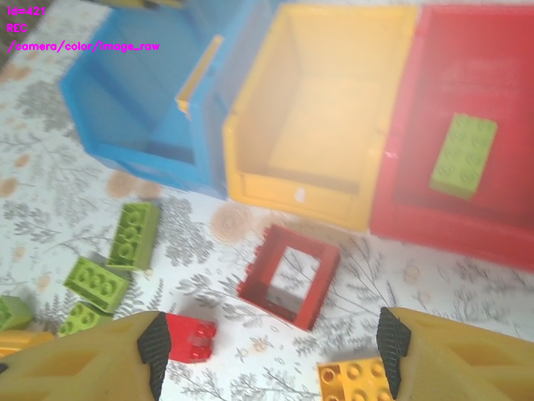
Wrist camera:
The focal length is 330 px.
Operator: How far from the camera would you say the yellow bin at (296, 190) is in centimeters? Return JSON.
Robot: {"value_cm": 25.6}
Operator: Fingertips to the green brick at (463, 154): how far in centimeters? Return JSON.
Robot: {"value_cm": 23.1}
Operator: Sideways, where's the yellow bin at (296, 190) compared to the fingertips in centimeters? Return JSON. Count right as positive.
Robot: {"right_cm": 2.1}
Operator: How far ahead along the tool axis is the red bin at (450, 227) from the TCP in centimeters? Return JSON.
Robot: {"value_cm": 11.8}
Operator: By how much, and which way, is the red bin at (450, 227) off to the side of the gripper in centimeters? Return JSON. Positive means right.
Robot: {"right_cm": 12.1}
